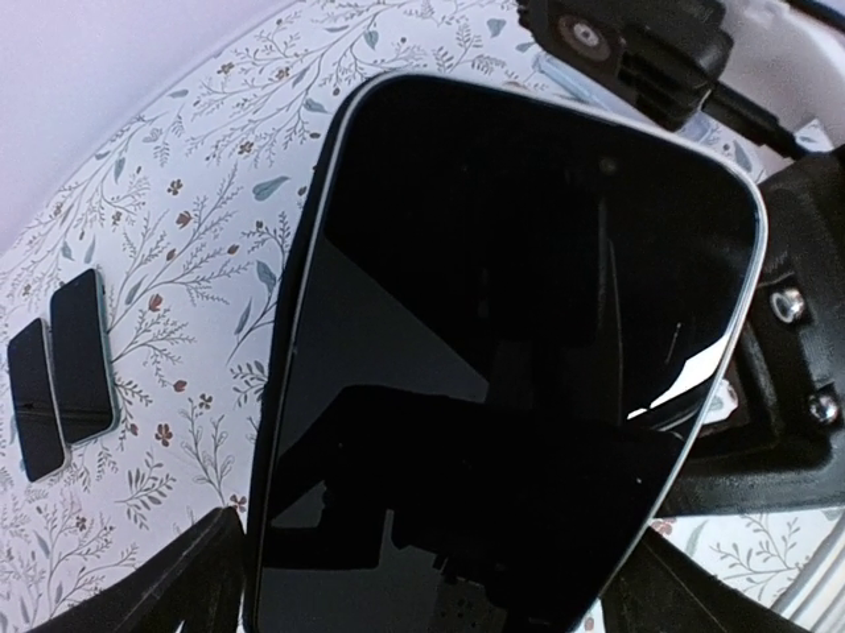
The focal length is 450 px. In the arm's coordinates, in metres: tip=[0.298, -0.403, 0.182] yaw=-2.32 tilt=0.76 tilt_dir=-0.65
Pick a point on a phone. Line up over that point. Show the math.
Phone: at (83, 381)
Spot straight below the gripper: (420, 538)
Offset right in the image: about -0.294 m
Offset up in the image: about 0.055 m
Image right, in the arm's axes = (cos(yaw), sin(yaw)) = (cos(-2.32), sin(-2.32)) = (-0.681, -0.732)
Image up, in the arm's axes = (-sin(yaw), cos(yaw)) = (0.732, -0.681)
Move = offset right * image right + offset up * image up = -0.294 * (-0.681, -0.732) + 0.055 * (0.732, -0.681) = (0.240, 0.178) m
New position = tip + move = (0.298, -0.403) + (0.240, 0.178) = (0.538, -0.225) m
Distance to move = sqrt(0.240^2 + 0.178^2) = 0.299 m
Already lined up (within 0.02 m)? 0.299 >= 0.02, so no
